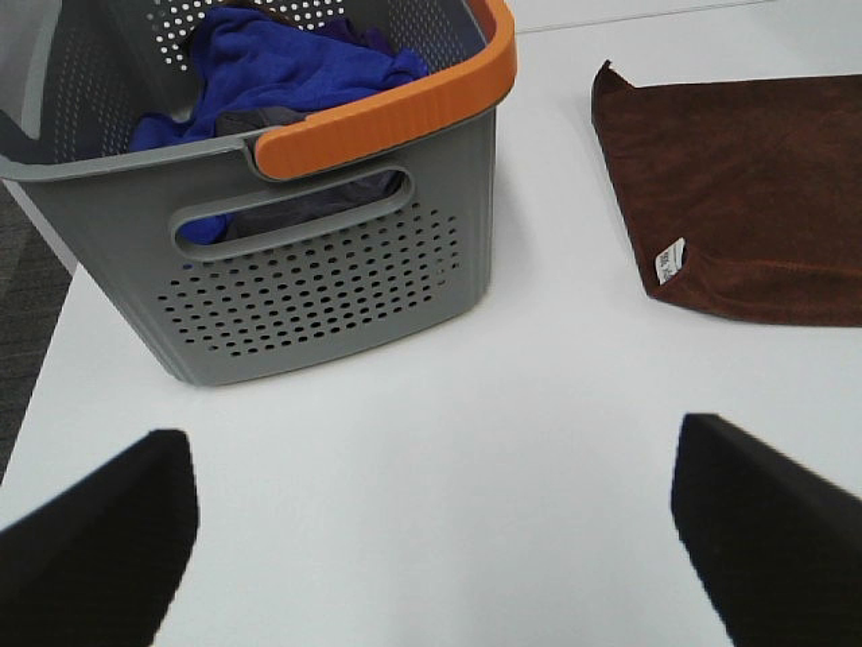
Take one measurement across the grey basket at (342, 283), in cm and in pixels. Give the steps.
Physical size ≈ 23.1 cm
Edges: (26, 192), (490, 192)
Size in the image = 490 − 26 = 464 px
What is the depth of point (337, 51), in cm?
58.9
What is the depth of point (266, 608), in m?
0.348
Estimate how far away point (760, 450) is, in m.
0.102
